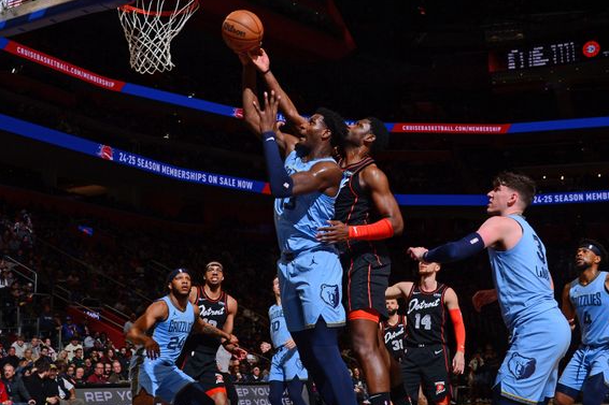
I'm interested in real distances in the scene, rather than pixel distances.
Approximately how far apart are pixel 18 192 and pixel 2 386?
50.5 ft

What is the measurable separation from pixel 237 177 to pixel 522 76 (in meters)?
13.6

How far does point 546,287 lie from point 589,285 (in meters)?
2.28

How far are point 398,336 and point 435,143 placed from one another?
29.2 metres

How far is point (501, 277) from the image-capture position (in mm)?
4599

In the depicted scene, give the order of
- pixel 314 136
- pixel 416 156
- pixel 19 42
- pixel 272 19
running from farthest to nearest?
pixel 416 156 → pixel 272 19 → pixel 19 42 → pixel 314 136

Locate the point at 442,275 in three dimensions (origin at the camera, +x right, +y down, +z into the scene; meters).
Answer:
(6.28, 3.33, 34.18)

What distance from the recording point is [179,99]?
29709 mm

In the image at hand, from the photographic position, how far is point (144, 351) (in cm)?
618

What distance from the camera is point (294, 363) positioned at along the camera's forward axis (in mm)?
9490

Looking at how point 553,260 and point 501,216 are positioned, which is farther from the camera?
point 553,260

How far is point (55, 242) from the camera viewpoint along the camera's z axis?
82.5 feet

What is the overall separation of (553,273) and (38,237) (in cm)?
2129

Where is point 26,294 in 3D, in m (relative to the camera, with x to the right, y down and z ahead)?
(-6.99, 2.33, 19.18)

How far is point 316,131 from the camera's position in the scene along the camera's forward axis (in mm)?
5457

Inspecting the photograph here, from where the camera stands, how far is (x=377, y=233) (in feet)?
16.3

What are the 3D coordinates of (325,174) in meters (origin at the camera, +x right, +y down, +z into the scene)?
(0.14, -0.18, 5.04)

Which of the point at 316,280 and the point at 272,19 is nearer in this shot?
the point at 316,280

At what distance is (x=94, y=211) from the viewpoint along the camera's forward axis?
29568 millimetres

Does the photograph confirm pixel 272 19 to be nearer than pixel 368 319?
No

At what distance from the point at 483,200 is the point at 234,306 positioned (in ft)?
92.8

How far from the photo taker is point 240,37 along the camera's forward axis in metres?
5.66

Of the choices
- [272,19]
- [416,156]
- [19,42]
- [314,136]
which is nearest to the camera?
[314,136]
